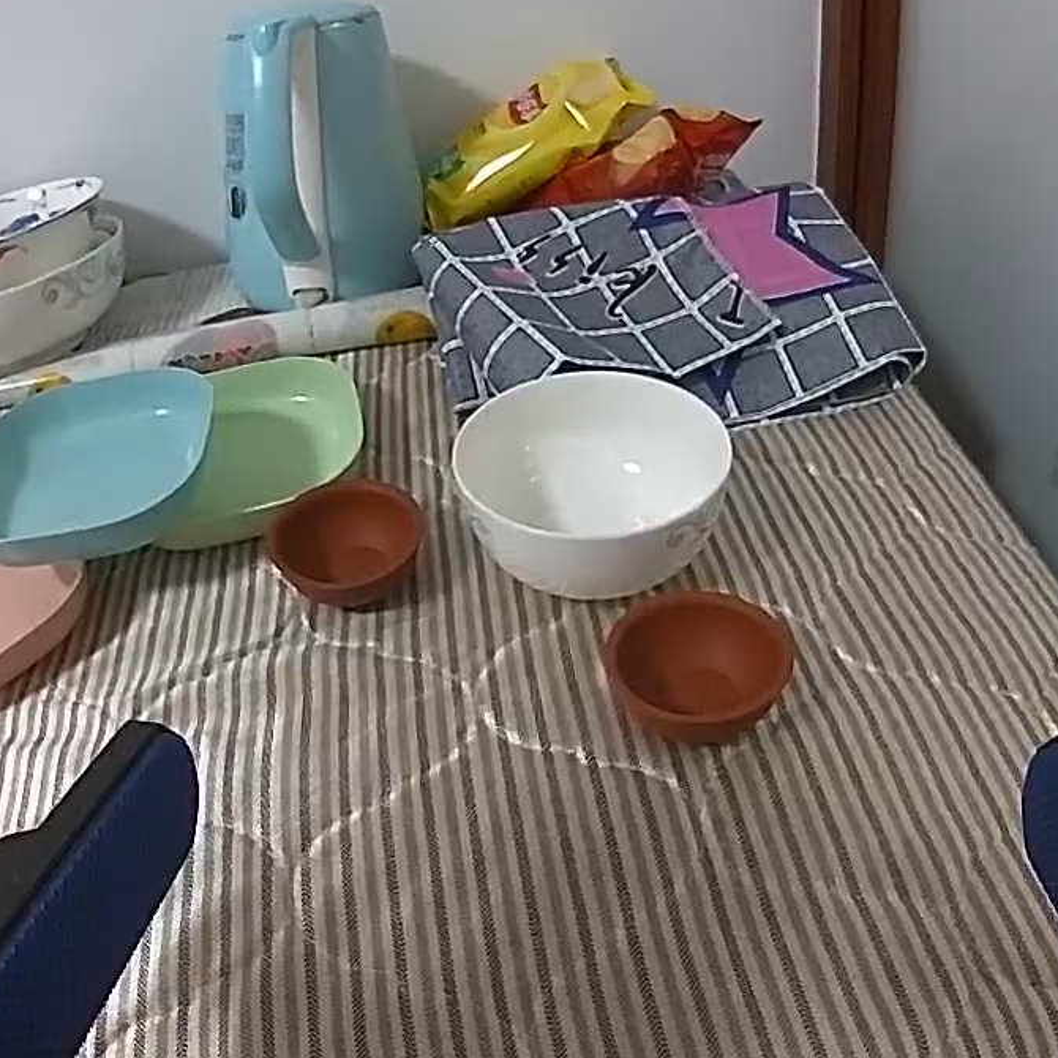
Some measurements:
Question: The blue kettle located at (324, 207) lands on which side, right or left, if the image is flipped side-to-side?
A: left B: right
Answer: B

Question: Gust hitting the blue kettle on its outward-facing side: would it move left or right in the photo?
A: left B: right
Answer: B

